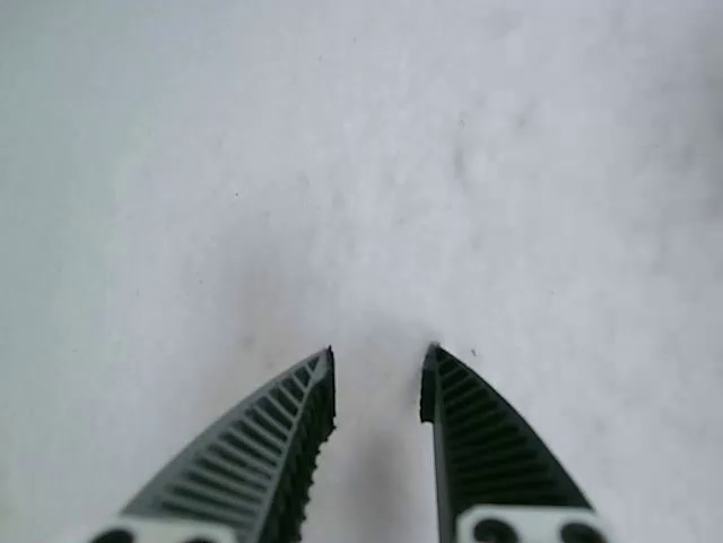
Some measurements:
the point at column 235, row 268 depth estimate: 18cm
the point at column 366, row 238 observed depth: 17cm
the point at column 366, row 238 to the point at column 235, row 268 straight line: 5cm
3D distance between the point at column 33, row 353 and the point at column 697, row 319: 22cm
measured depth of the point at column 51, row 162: 22cm
